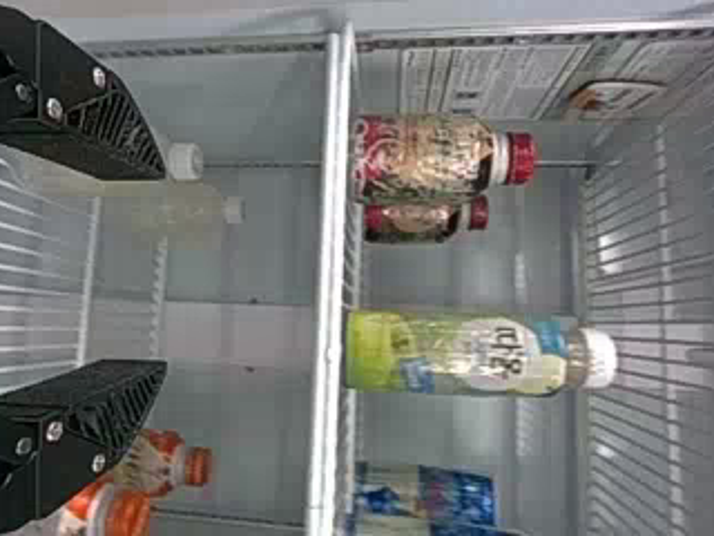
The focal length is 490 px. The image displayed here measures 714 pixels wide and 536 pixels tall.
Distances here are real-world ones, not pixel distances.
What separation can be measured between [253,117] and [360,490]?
0.385 meters

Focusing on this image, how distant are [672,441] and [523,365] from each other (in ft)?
0.718

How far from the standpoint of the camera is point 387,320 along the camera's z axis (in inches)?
13.09

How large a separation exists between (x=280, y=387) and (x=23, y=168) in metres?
0.397

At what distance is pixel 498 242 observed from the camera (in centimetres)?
65.8

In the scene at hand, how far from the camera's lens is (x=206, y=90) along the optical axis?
44.4cm

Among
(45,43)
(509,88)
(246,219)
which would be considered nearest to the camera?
(45,43)

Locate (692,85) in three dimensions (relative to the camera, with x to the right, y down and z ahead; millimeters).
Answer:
(279, -152, 419)

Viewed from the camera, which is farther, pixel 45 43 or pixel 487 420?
pixel 487 420

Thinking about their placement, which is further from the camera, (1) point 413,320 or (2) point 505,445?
(2) point 505,445

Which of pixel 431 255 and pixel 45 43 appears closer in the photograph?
pixel 45 43

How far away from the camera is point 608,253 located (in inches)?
22.93

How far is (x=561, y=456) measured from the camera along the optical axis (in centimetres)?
61.9

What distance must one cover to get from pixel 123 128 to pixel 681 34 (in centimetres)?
38.4

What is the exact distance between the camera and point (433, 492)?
0.441 m

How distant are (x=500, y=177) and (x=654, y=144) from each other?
0.768 ft

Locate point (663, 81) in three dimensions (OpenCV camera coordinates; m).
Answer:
(0.254, -0.155, 0.417)

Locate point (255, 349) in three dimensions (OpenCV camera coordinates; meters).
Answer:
(-0.140, 0.111, 0.655)

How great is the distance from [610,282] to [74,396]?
582 mm

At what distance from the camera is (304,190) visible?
0.675m

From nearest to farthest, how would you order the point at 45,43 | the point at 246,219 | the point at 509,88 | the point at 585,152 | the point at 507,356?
the point at 45,43
the point at 507,356
the point at 509,88
the point at 585,152
the point at 246,219

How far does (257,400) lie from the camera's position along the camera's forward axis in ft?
2.130

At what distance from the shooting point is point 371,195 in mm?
352
